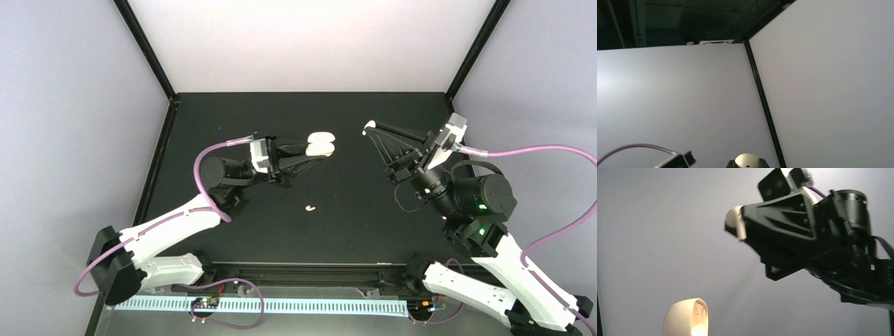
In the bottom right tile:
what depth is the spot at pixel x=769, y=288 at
The spot at pixel x=769, y=288 appears at a camera distance of 26.9 inches.
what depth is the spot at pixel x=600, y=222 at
The spot at pixel x=600, y=222 appears at a camera distance of 30.0 inches.
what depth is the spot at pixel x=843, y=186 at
The spot at pixel x=843, y=186 appears at a camera distance of 26.3 inches.
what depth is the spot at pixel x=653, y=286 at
The spot at pixel x=653, y=286 appears at a camera distance of 28.6 inches.
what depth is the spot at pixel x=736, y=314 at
The spot at pixel x=736, y=314 appears at a camera distance of 27.2 inches.
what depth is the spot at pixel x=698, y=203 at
The spot at pixel x=698, y=203 appears at a camera distance of 28.3 inches.
